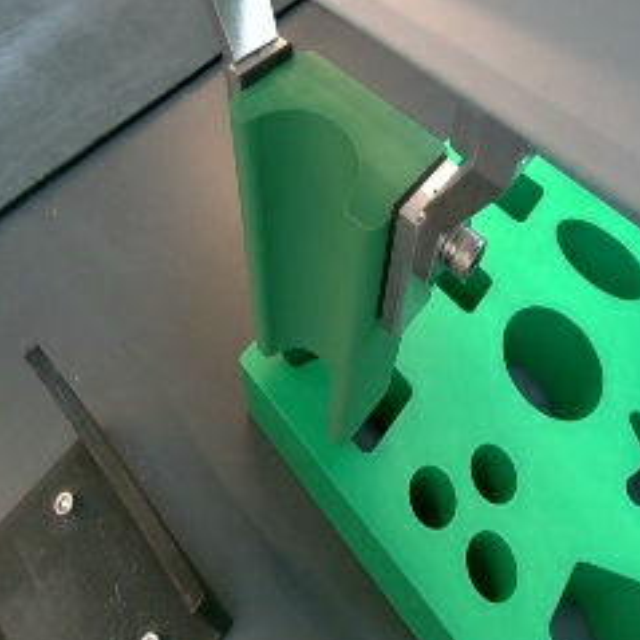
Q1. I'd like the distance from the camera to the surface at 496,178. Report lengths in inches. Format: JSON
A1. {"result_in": 3.8}

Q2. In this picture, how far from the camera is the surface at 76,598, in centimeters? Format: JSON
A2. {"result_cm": 20.5}

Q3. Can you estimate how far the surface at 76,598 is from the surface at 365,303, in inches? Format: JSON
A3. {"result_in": 7.5}

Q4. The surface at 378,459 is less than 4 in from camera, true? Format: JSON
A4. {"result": false}

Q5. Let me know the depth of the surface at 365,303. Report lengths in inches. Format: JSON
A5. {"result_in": 5.1}

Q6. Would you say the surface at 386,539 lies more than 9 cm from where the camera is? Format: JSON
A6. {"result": true}

